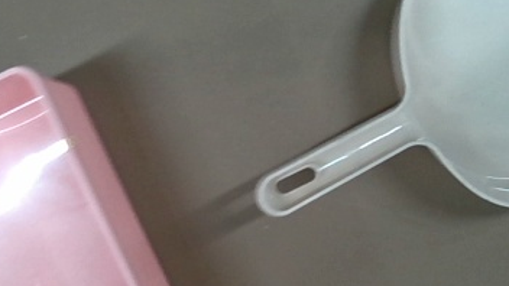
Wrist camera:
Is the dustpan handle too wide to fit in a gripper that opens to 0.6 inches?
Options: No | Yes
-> Yes
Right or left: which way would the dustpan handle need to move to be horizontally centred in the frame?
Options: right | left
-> left
